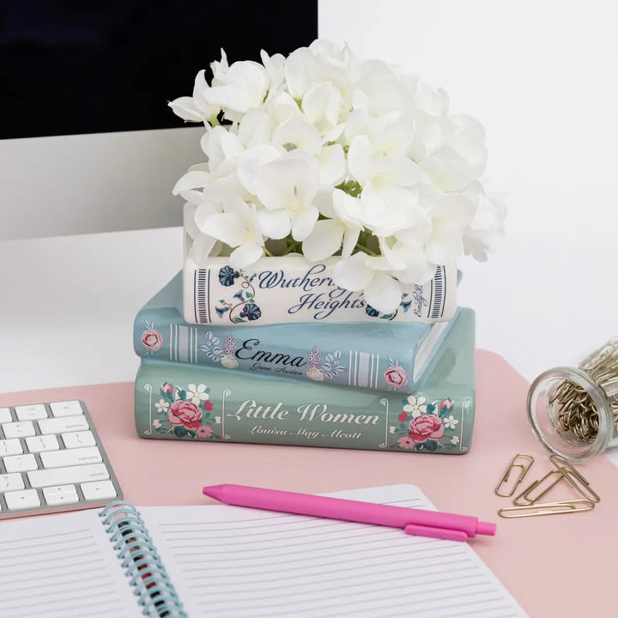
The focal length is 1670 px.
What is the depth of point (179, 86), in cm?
102.3
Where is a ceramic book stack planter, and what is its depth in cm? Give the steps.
Position in the image: (304, 379)
Opposite edges: (139, 369), (474, 390)
Size in the image = √((474 − 139)² + (390 − 369)²) = 336 px
Actual size ≈ 17.7 cm
Distance from the camera = focal length × actual size ÷ size in the image = 1670 × 17.7 ÷ 336 = 88.0 cm
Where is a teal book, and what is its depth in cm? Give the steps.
Position in the image: (312, 406)
Opposite edges: (135, 408), (472, 403)
Size in the image = √((472 − 135)² + (408 − 403)²) = 337 px
Actual size ≈ 17.8 cm
Distance from the camera = focal length × actual size ÷ size in the image = 1670 × 17.8 ÷ 337 = 88.2 cm
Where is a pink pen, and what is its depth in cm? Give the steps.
Position in the image: (353, 511)
Opposite edges: (203, 490), (494, 531)
Size in the image = √((494 − 203)² + (531 − 490)²) = 294 px
Actual size ≈ 14.0 cm
Distance from the camera = focal length × actual size ÷ size in the image = 1670 × 14.0 ÷ 294 = 79.5 cm
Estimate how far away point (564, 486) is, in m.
0.850
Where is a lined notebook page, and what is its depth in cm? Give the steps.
Position in the image: (322, 564)
Opposite edges: (157, 547), (521, 608)
Size in the image = √((521 − 157)² + (608 − 547)²) = 369 px
Actual size ≈ 16.8 cm
Distance from the camera = focal length × actual size ÷ size in the image = 1670 × 16.8 ÷ 369 = 76.0 cm
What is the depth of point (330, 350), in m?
0.871
